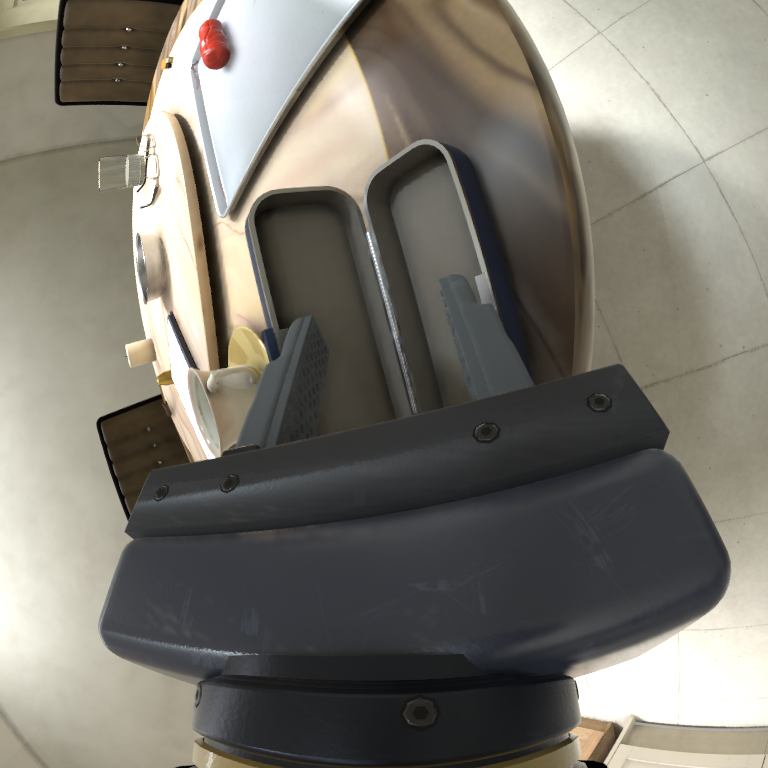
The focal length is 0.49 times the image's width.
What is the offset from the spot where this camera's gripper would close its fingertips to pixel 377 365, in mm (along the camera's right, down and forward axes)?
(-2, 18, 55)

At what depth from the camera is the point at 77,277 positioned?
1761 millimetres

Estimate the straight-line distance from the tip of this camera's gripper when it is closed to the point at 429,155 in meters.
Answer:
0.090

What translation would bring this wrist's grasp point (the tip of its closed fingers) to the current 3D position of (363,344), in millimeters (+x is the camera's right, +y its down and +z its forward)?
(-10, 6, 51)

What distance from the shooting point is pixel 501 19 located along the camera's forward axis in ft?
0.373

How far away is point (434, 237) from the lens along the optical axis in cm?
18.3

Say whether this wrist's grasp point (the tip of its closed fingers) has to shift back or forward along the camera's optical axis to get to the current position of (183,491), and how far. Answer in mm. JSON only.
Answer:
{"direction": "back", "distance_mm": 81}

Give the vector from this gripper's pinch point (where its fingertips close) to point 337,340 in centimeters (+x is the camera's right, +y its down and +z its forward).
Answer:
(-2.3, 0.5, 4.3)

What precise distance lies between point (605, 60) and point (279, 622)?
42.05 inches

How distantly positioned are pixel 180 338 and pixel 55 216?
97.99 inches

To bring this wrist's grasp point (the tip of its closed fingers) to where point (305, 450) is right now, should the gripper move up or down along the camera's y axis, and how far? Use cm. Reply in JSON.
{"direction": "down", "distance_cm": 4.1}

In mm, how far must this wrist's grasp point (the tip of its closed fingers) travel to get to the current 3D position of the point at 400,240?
70

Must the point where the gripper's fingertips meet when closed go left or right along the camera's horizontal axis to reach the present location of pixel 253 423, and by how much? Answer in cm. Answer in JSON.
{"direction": "left", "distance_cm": 3.7}

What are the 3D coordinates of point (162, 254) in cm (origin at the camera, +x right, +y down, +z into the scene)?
(-36.9, -21.6, 53.2)

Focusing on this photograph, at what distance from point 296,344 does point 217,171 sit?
0.366 meters

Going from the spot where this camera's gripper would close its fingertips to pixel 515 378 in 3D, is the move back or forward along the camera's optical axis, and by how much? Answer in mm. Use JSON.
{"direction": "back", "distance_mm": 67}

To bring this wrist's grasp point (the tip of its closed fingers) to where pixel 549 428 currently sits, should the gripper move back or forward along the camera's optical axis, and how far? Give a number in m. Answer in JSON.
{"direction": "back", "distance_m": 0.096}

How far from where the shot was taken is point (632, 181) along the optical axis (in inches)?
24.76

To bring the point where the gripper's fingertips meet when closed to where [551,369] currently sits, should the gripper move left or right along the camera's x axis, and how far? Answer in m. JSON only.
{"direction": "right", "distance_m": 0.077}

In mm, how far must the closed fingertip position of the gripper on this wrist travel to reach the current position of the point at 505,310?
53
